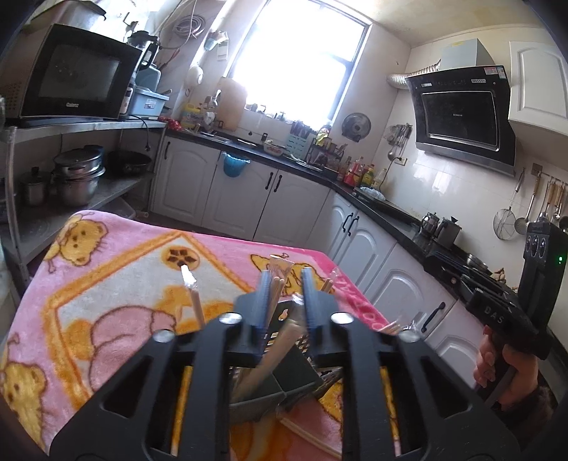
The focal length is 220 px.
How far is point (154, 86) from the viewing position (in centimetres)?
104.1

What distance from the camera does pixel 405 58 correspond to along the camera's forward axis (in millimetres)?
1653

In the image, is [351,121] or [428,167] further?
[351,121]

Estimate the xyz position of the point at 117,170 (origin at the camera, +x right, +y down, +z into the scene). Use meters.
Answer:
(-0.963, -0.321, 0.969)

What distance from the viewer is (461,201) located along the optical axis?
101.6 centimetres

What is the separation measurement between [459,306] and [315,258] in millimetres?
511

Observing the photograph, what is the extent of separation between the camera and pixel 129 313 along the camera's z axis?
26.2 cm

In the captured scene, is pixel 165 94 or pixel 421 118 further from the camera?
pixel 421 118

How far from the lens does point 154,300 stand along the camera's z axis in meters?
0.315

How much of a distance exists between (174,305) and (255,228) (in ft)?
4.291

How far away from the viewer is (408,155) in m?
1.580

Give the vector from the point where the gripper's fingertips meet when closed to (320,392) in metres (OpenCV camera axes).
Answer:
(0.054, 0.207, 0.117)

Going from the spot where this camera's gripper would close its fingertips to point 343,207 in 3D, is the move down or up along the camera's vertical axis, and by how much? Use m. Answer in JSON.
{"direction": "up", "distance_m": 0.155}

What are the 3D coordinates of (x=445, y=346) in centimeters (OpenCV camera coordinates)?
(49.9, 37.3, 45.7)

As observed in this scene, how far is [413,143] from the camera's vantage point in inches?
60.36

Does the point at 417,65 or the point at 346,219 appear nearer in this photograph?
the point at 346,219

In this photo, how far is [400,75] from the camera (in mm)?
1576

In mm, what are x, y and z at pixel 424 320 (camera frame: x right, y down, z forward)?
(477, 321, 577)

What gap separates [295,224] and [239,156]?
64.7 centimetres

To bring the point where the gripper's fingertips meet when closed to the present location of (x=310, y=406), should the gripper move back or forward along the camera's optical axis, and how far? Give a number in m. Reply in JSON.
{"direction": "forward", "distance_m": 0.108}

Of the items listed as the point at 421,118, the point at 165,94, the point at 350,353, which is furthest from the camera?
the point at 421,118

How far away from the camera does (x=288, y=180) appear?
1507mm

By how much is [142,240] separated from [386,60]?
264.2 centimetres

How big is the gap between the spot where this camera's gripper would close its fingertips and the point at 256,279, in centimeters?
37.6

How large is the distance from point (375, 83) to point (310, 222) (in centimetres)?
163.8

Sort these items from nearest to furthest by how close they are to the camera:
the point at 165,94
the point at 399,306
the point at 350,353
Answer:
the point at 350,353
the point at 399,306
the point at 165,94

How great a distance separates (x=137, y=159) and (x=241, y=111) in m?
1.030
